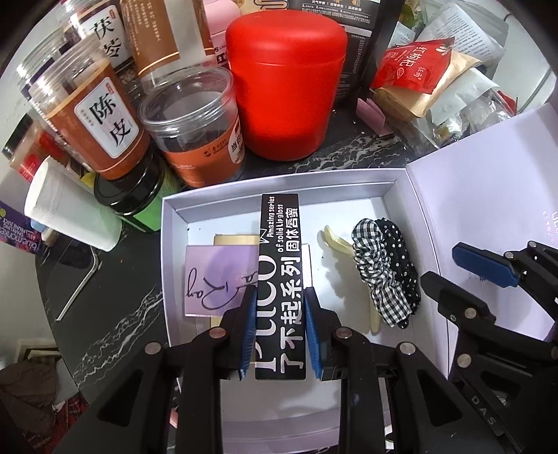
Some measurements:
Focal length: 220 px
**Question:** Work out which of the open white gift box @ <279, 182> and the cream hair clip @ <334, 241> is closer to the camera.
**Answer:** Going with the open white gift box.

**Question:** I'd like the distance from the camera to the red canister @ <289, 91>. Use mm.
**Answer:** The camera is 140 millimeters from the red canister @ <289, 91>.

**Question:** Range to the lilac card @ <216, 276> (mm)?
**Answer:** I'd say 139 millimeters.

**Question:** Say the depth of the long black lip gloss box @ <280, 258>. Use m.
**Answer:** The long black lip gloss box @ <280, 258> sits about 0.123 meters away.

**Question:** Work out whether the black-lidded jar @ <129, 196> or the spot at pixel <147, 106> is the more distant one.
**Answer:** Looks like the black-lidded jar @ <129, 196>.

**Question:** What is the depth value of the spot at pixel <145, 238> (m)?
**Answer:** That's 0.208 meters.

